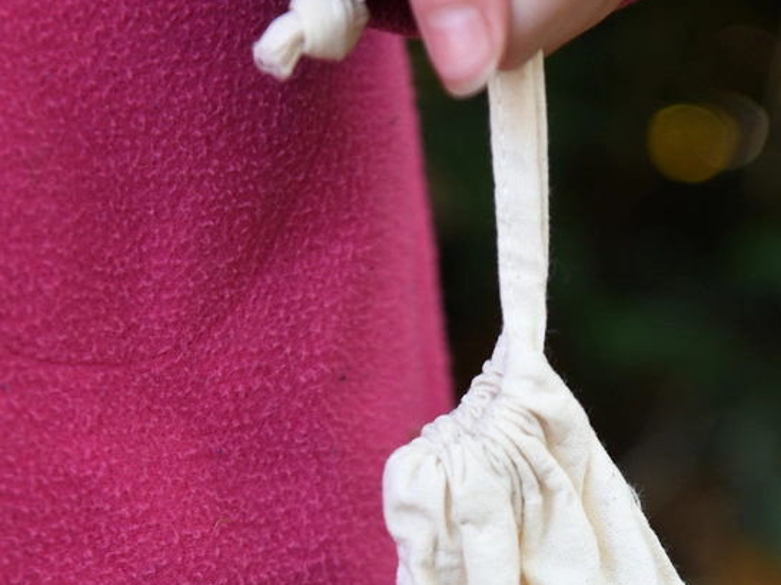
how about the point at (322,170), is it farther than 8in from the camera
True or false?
true
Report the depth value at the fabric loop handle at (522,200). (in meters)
around 0.336m
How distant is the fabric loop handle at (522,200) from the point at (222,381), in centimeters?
around 6.1cm
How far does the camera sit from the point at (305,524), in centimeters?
around 36.3cm
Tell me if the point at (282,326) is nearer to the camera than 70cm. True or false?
true
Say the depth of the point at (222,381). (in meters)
around 0.349m
